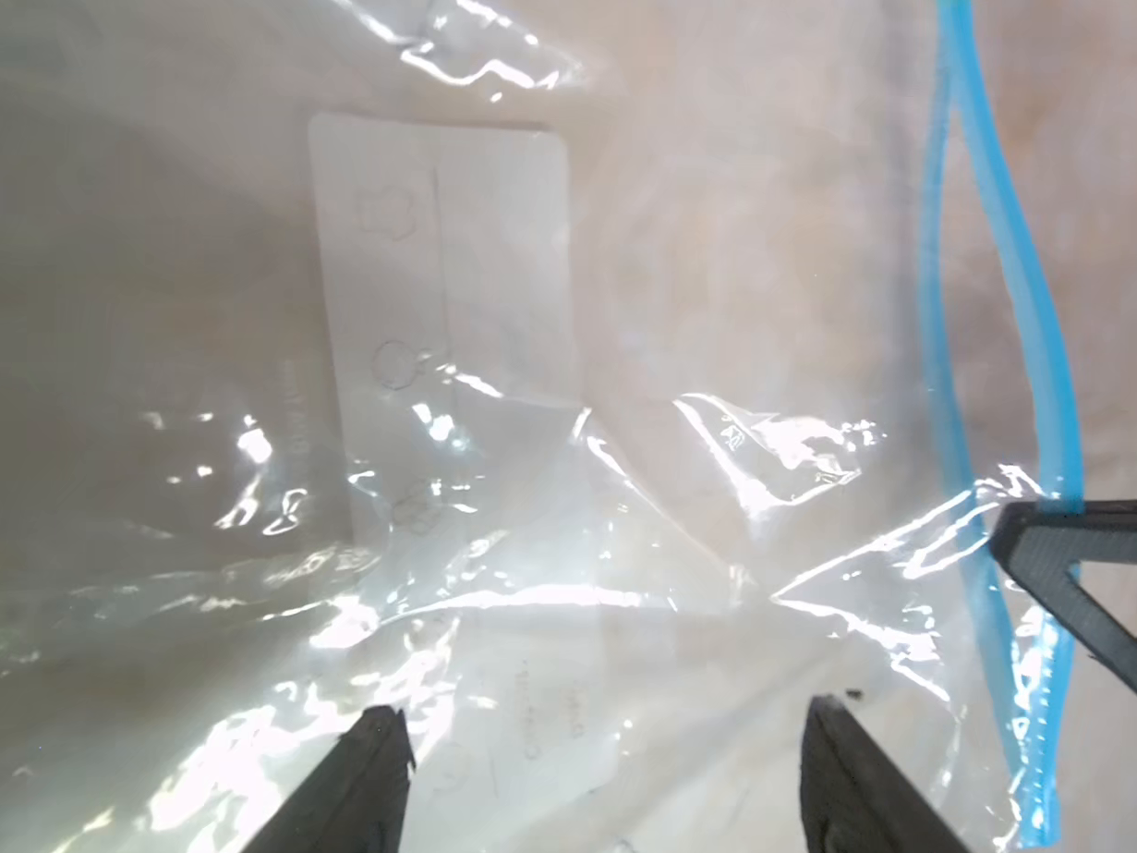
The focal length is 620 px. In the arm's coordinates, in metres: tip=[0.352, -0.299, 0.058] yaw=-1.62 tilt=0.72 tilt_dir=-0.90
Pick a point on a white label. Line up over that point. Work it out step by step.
White label: pixel (441, 282)
Spot straight below the gripper: (475, 641)
Offset right in the image: about -0.007 m
Offset up in the image: about 0.071 m
Image right, in the arm's axes = (cos(yaw), sin(yaw)) = (cos(-1.62), sin(-1.62)) = (-0.049, -0.999)
Image up, in the arm's axes = (-sin(yaw), cos(yaw)) = (0.999, -0.049)
Move = offset right * image right + offset up * image up = -0.007 * (-0.049, -0.999) + 0.071 * (0.999, -0.049) = (0.071, 0.004) m
Target = tip + move = (0.352, -0.299) + (0.071, 0.004) = (0.423, -0.295) m
Length of the move = sqrt(0.071^2 + 0.004^2) = 0.071 m
Lined up before the move (within 0.02 m)? 0.071 >= 0.02, so no
